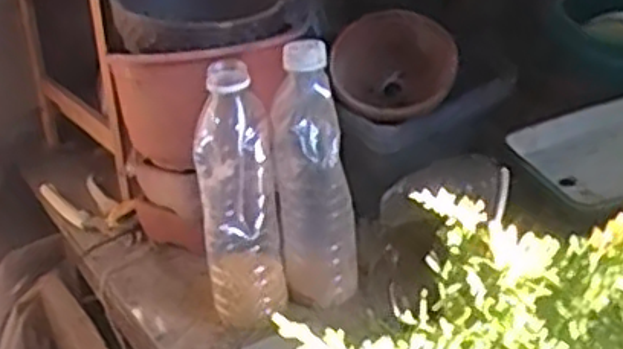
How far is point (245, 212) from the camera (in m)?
0.626
